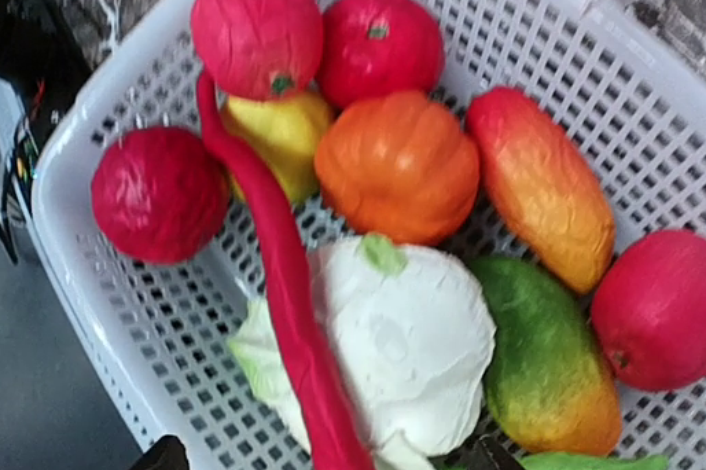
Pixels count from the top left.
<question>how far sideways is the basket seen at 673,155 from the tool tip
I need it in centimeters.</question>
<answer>15.2 right</answer>
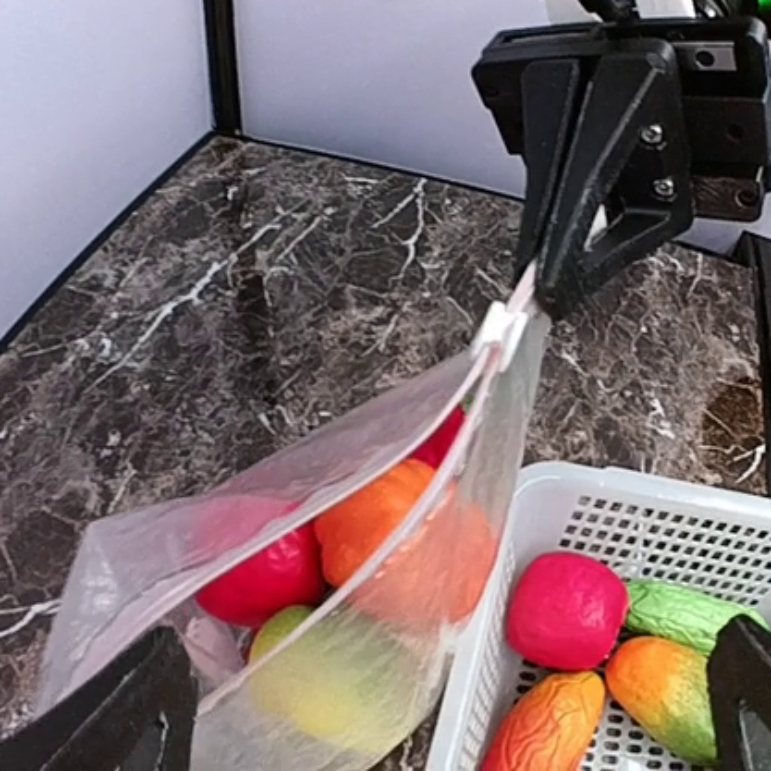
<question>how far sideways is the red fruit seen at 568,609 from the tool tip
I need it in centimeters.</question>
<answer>7.0 right</answer>
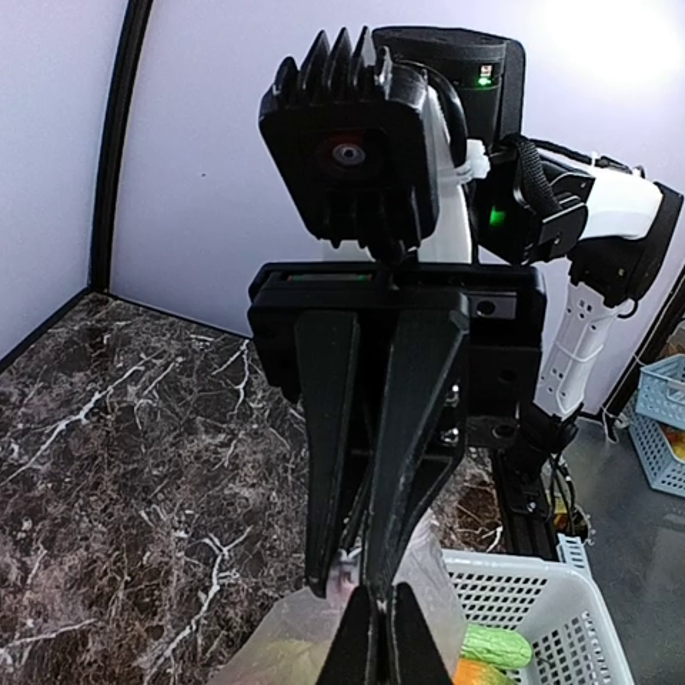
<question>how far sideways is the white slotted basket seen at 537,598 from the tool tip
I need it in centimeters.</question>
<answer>16.1 right</answer>
